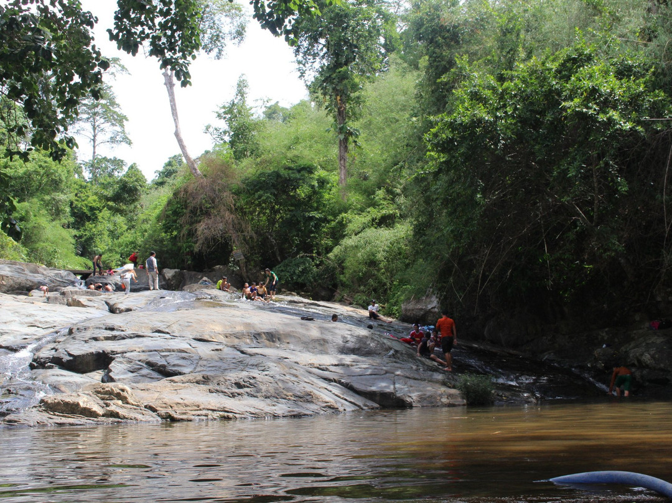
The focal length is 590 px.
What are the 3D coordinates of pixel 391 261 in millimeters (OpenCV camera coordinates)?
(2559, 472, 27234)

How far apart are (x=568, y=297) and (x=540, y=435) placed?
14537mm

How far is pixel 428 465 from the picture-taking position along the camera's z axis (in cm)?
385

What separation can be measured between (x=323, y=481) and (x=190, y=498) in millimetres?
776

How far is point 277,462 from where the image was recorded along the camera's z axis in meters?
4.23

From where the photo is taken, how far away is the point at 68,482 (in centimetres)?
354

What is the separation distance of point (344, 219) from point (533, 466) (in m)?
29.2

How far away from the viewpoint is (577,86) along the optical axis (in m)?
13.9

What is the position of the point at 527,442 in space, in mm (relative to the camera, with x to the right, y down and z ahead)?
(1637, 1637, 5070)

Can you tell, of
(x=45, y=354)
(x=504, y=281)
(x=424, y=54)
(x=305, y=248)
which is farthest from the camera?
(x=305, y=248)

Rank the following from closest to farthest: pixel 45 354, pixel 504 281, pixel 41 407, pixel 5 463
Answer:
pixel 5 463, pixel 41 407, pixel 45 354, pixel 504 281

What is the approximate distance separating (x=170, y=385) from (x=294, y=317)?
689 cm

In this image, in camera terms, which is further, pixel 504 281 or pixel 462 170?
pixel 504 281

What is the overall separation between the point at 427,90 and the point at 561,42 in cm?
683

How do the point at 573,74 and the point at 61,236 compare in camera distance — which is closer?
the point at 573,74

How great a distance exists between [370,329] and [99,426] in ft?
36.1

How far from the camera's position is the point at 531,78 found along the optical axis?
1513 centimetres

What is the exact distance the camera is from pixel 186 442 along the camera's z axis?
5.92m

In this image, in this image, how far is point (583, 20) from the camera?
1750cm

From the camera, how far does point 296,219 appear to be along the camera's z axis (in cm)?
3384

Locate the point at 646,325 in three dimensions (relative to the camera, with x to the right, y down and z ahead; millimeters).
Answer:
(9219, 2187, 17578)

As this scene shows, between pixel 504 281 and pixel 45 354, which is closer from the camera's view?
pixel 45 354

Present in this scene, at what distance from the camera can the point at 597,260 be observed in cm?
1633
